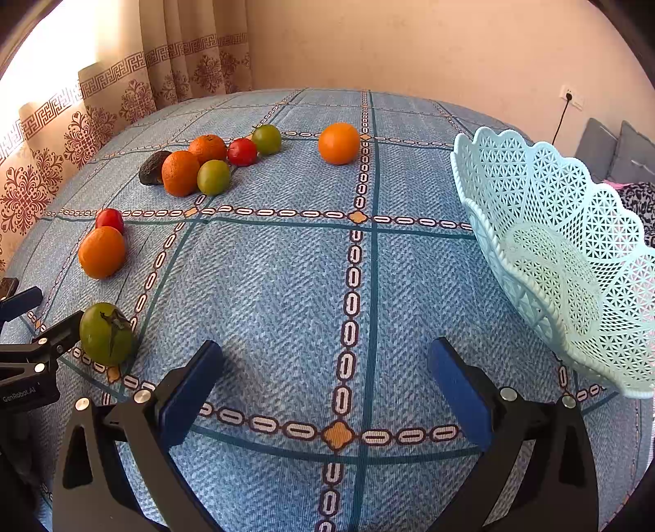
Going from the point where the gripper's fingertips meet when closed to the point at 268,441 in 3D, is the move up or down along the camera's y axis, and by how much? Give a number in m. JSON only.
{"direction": "down", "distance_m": 0.036}

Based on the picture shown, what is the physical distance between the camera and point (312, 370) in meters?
0.107

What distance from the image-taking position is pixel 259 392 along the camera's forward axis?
0.330 ft

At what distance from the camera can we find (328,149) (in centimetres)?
19.3

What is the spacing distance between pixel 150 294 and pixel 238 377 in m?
0.082

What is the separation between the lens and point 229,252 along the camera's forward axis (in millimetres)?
150

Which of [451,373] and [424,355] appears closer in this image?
[451,373]

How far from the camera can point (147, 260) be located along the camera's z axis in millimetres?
146

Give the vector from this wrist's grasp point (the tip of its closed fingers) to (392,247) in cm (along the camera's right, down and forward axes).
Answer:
(4.0, -5.0, 2.1)

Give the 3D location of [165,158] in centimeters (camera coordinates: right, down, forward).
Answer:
(-14.8, -10.3, 18.2)

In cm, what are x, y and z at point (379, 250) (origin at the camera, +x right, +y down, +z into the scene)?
(3.3, -1.2, 14.9)

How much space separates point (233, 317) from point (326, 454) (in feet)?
0.266

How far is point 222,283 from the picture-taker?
0.446ft

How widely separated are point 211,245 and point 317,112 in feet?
0.819

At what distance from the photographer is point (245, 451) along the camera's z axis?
8.3 centimetres

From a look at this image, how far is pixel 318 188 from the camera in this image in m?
0.187

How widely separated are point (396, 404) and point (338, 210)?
12.7 cm

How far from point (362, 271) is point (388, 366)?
0.180 feet

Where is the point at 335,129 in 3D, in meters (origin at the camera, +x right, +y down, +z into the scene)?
(0.009, -0.119, 0.189)

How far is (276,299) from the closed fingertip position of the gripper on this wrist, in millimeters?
34

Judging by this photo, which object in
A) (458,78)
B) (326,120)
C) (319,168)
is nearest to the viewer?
(319,168)

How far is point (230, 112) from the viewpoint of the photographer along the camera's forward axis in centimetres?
30.9

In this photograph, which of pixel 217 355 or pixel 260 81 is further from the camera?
pixel 260 81

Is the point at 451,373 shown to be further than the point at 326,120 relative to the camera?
No

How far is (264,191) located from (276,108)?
215 millimetres

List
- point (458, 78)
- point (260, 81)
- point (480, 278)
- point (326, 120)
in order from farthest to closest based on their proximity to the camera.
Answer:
point (260, 81), point (458, 78), point (326, 120), point (480, 278)

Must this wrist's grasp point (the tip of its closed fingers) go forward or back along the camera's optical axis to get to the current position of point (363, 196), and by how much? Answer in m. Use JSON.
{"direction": "forward", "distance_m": 0.051}
